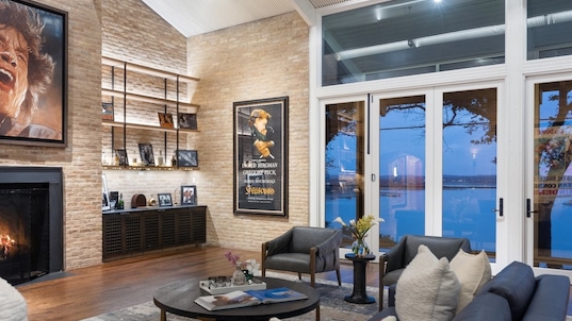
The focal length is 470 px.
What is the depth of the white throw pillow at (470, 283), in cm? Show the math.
Edge pixels: (459, 250), (466, 306)
True size ≈ 33.6 cm
Apparent size = sqrt((466 - 459)^2 + (306 - 250)^2) = 56 px
Depth = focal length * true size / apparent size = 470 * 33.6 / 56 = 282.0 cm
